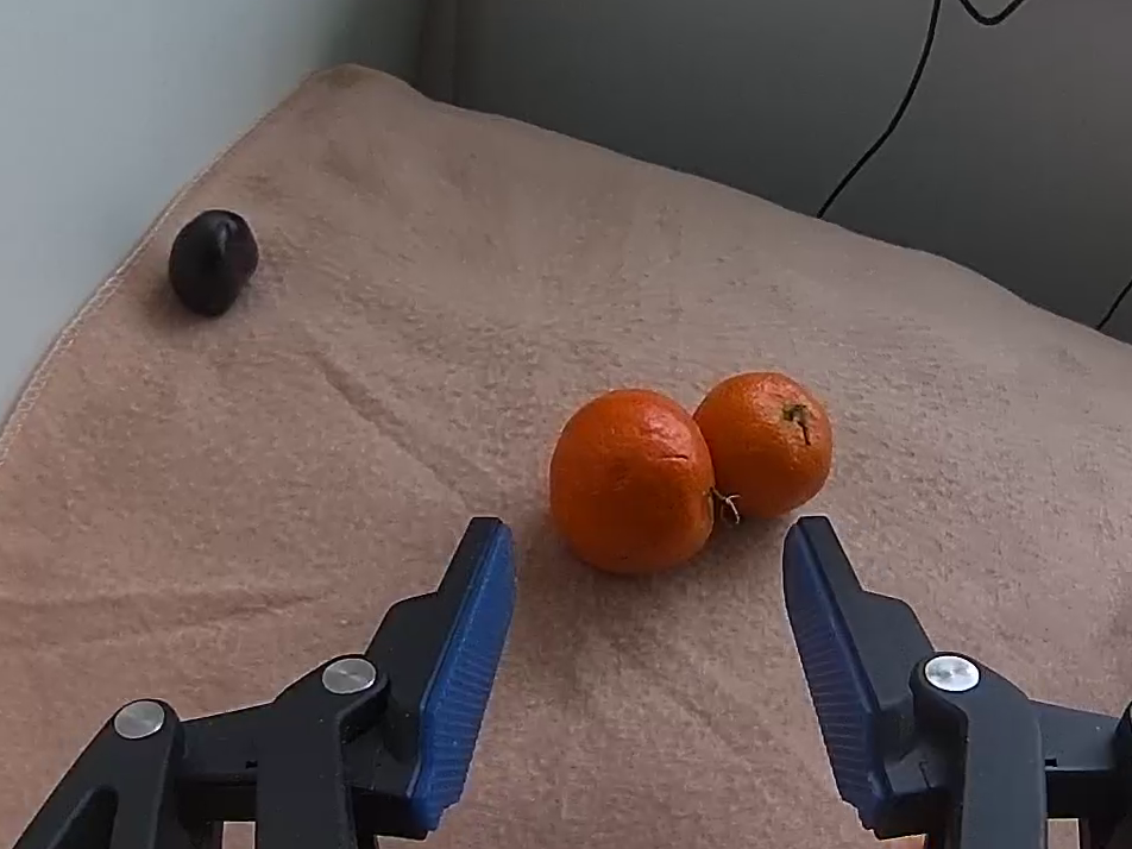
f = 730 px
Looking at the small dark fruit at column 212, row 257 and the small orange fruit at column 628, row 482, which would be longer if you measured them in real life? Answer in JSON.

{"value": "small orange fruit"}

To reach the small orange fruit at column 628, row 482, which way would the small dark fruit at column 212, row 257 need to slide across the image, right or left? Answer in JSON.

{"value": "right"}

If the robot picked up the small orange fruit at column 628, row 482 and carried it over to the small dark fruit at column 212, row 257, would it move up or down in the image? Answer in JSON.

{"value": "up"}

